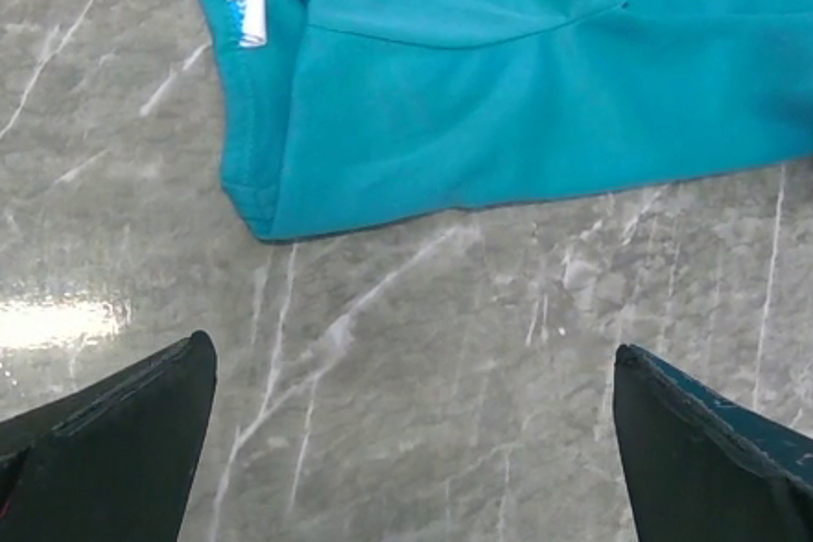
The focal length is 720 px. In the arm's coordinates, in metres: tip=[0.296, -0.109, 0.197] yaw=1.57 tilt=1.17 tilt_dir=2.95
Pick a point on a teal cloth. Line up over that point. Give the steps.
Teal cloth: at (518, 13)
Where the gripper would land: (250, 403)
Gap right in the image ≈ 0.121 m
Gap up in the image ≈ 0.211 m
Image right, in the arm's axes = (cos(yaw), sin(yaw)) = (cos(1.57), sin(1.57)) = (0.001, 1.000)
Image up, in the arm's axes = (-sin(yaw), cos(yaw)) = (-1.000, 0.001)
Move = gap right × image right + gap up × image up = 0.121 × (0.001, 1.000) + 0.211 × (-1.000, 0.001) = (-0.211, 0.121) m
Goal = tip + move = (0.296, -0.109) + (-0.211, 0.121) = (0.085, 0.012) m
Distance to move = √((-0.211)² + 0.121²) = 0.243 m
Lined up already (within 0.02 m)? 0.243 ≥ 0.02, so no
